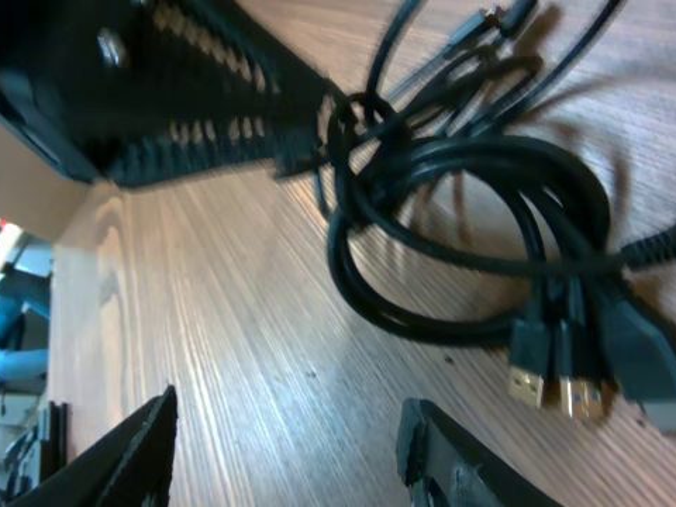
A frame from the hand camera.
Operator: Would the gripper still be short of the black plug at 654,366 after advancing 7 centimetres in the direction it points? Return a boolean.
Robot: False
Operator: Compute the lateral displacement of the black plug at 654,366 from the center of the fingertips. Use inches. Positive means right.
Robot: 4.3
